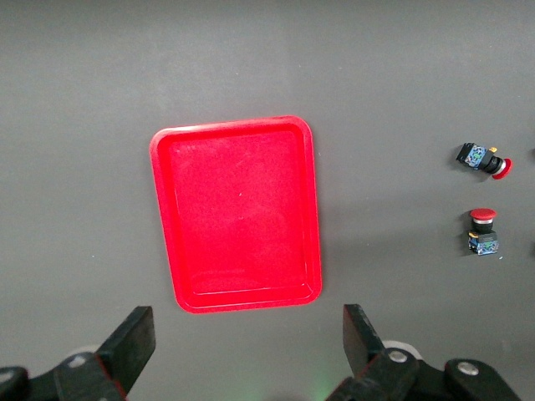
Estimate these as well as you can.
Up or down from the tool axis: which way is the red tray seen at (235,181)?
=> up
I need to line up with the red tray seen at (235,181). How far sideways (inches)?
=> 2.0 to the left
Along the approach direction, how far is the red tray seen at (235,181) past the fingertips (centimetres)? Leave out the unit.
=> 40.5
